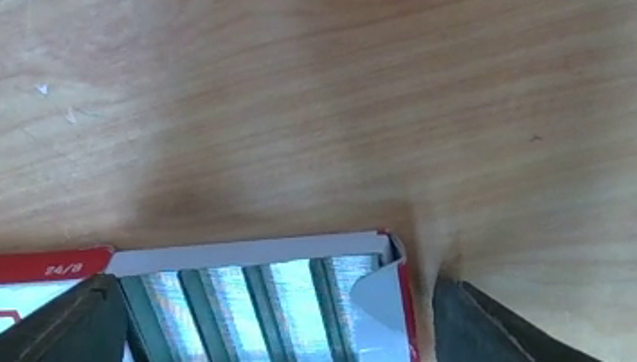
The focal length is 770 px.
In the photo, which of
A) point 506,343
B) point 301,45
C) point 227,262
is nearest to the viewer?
point 506,343

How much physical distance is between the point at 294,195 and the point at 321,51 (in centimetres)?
2.9

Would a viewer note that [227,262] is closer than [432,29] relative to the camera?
No

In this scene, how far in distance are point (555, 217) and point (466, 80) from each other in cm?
3.1

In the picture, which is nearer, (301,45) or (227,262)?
(301,45)

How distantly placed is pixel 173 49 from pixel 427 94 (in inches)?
1.69

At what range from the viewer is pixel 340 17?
0.123m

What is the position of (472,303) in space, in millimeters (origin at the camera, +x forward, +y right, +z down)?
(127, 25, 20)

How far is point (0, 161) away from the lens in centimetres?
14.7

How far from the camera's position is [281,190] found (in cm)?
14.2

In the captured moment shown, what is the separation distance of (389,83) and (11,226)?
0.084 meters

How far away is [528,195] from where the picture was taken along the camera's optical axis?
0.447ft

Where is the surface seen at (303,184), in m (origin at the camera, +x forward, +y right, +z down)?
(0.141, -0.003, 0.001)

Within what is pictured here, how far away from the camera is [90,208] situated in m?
0.150

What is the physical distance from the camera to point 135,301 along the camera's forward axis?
6.01 inches

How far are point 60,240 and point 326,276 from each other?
56 mm

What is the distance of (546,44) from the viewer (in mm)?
121

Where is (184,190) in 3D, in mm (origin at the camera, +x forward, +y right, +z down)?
(145, -25, 2)

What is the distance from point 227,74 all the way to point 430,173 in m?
0.039

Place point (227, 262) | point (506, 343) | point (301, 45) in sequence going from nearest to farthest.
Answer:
point (506, 343)
point (301, 45)
point (227, 262)

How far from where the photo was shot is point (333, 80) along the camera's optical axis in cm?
12.9

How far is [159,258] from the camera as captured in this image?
0.151 meters

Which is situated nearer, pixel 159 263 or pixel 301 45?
pixel 301 45
